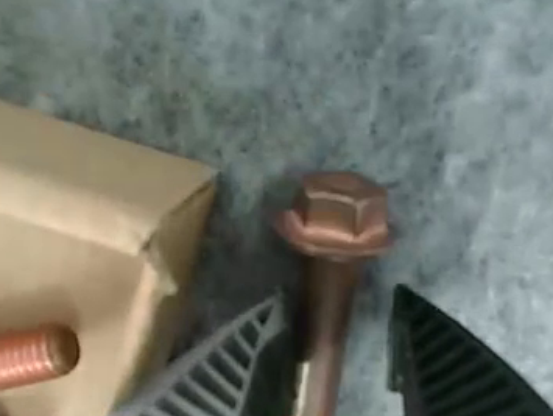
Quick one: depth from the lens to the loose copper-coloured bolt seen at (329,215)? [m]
Estimated at 0.109 metres.
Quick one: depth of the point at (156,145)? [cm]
The depth is 13.1 centimetres.
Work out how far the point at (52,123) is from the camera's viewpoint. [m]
Approximately 0.127 metres.
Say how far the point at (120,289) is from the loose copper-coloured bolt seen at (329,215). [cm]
Close to 4.8 centimetres.
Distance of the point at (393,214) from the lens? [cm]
Close to 12.5 centimetres.
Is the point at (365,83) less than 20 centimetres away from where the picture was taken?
yes
